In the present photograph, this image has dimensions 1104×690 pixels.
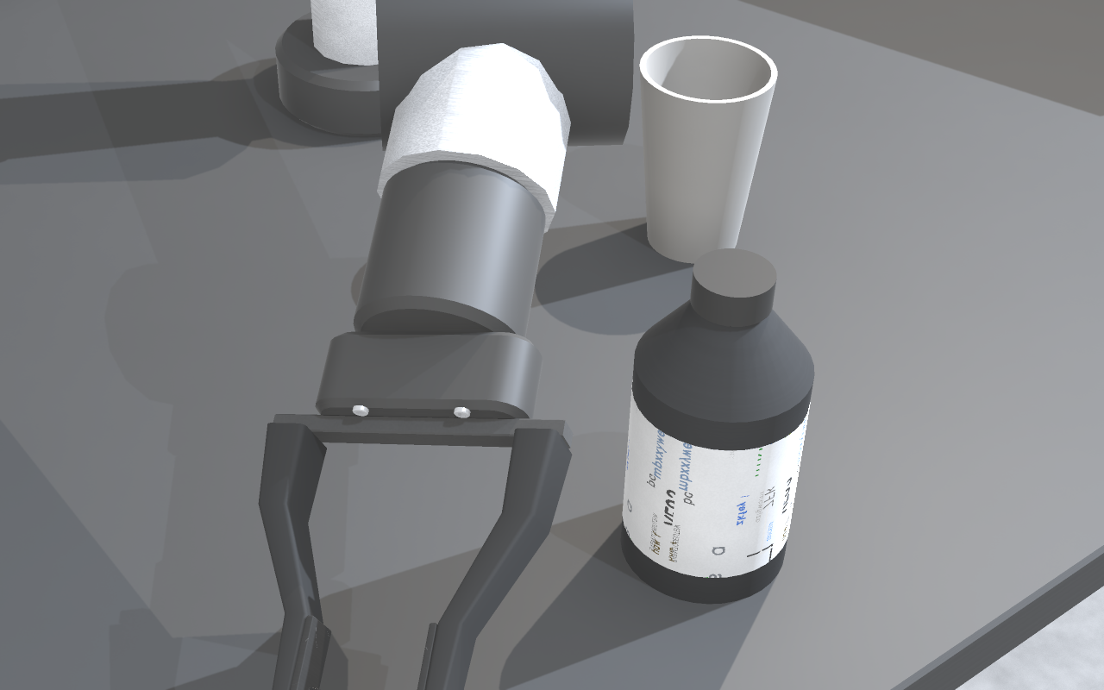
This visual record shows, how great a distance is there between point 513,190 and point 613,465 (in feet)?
0.68

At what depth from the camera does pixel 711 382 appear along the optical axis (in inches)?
22.80

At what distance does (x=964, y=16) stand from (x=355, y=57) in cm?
40.4

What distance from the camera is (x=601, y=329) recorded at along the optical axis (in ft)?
2.54

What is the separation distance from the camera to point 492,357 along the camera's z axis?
1.639 feet

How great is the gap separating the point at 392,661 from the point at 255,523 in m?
0.10

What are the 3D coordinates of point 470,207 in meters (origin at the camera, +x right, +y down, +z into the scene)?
(-0.026, -0.044, 0.514)

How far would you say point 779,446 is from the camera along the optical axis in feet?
1.95

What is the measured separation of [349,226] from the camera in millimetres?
836

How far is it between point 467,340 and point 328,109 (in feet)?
1.38

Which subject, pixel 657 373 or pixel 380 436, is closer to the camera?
pixel 380 436

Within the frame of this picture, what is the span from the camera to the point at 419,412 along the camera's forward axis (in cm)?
50.3

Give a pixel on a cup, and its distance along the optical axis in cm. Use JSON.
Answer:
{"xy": [701, 140], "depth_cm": 76.5}

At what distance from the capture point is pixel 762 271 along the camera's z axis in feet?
1.90

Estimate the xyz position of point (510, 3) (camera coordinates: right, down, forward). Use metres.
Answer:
(-0.014, -0.114, 0.539)

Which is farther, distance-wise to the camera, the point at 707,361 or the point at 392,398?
the point at 707,361

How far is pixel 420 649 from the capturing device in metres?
0.62

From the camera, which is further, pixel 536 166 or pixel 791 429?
pixel 791 429
